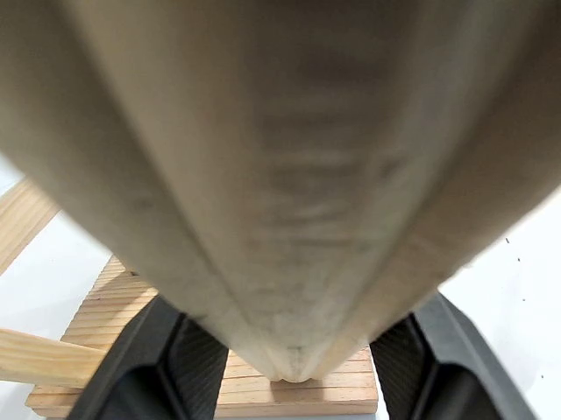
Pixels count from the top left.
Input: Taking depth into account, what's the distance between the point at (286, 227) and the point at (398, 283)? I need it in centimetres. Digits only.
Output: 2.6
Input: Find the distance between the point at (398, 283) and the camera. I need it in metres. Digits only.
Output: 0.053
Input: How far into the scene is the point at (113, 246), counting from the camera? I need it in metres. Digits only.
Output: 0.048
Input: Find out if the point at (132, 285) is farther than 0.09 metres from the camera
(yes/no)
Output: yes
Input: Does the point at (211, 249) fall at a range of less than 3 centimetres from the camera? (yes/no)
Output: no
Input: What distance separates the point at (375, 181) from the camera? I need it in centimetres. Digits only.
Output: 4.0
